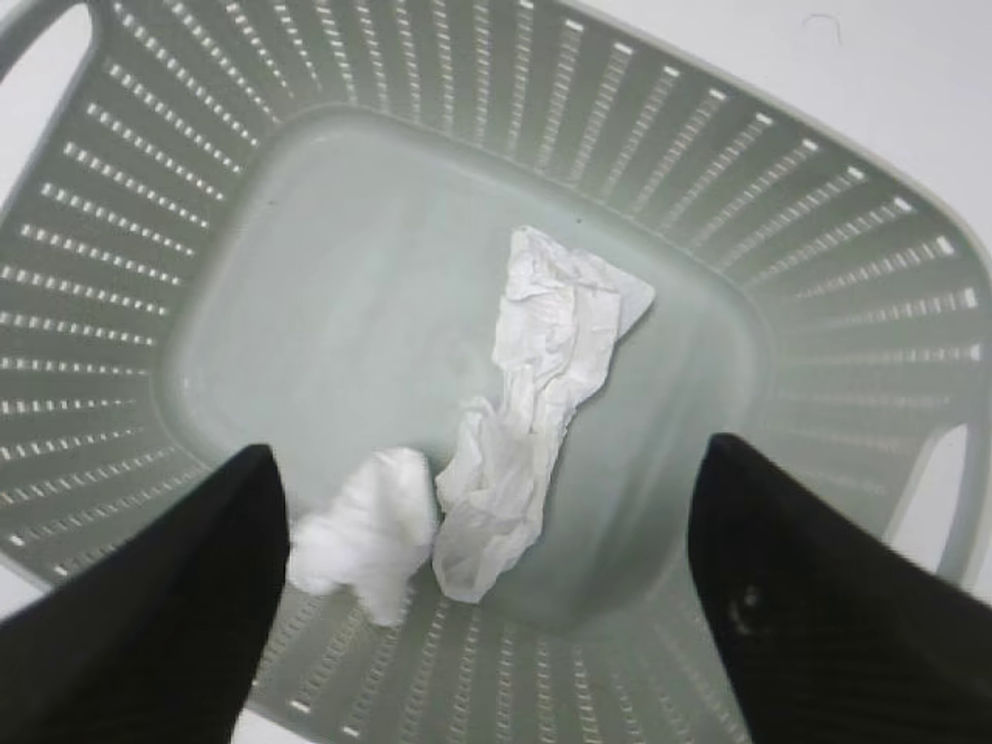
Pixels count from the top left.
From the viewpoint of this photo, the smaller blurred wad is 225 mm away.
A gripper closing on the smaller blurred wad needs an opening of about 36 mm.
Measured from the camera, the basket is 213 mm away.
